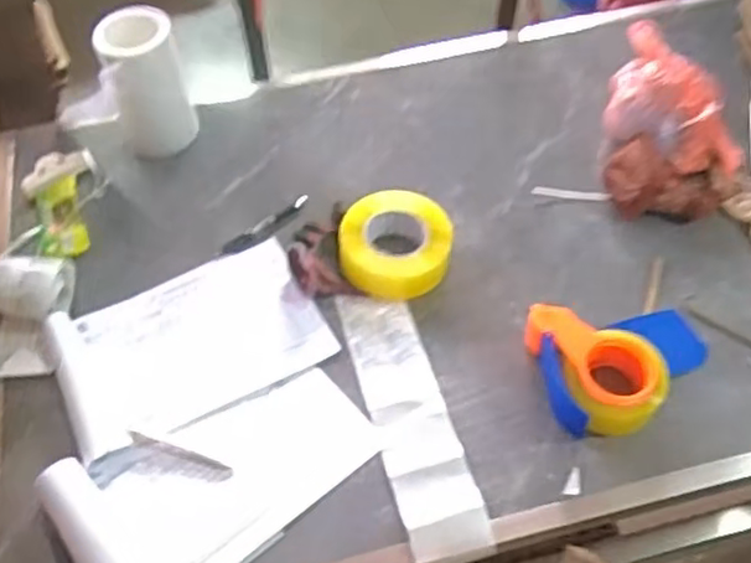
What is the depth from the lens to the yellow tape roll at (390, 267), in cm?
97.2
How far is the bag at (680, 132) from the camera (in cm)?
103.6
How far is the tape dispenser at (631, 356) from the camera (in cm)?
86.1
